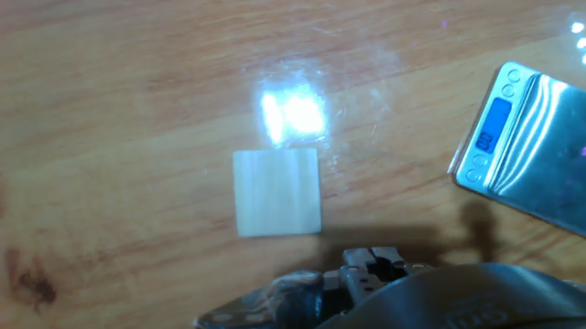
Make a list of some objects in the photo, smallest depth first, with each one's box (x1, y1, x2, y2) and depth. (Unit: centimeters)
1. white square tile: [233, 149, 321, 237]; 28.6 cm
2. silver digital scale: [452, 62, 586, 237]; 32.3 cm

